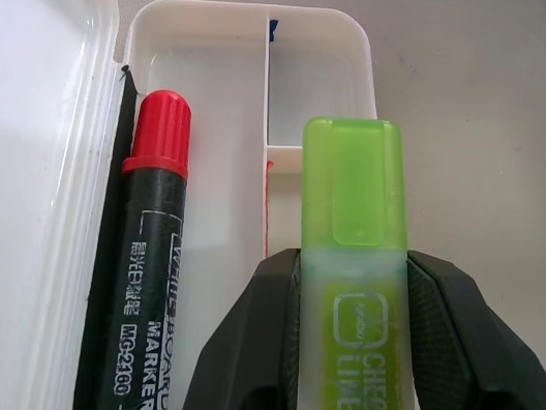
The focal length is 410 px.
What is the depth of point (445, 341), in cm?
6.9
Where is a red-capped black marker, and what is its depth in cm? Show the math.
Pixel: (144, 295)
Edge pixels: (116, 283), (176, 289)
Apparent span = sqrt((176 - 116)^2 + (289 - 283)^2) = 60 px
Real span ≈ 1.7 cm
Depth = focal length * real span / apparent span = 410 * 1.7 / 60 = 11.6 cm
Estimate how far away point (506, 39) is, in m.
0.18
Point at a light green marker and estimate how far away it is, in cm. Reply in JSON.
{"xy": [355, 295], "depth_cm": 8.8}
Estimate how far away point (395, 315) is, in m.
0.09
